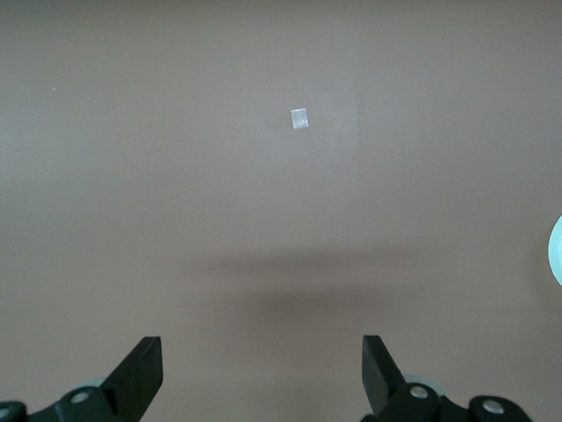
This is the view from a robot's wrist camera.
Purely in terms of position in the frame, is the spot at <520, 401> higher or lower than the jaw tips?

In the frame, the spot at <520, 401> appears lower than the jaw tips.

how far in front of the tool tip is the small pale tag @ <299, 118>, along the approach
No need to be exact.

40 cm or so.

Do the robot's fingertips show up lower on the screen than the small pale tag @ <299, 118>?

Yes.

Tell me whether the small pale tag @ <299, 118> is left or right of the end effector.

Should be right.

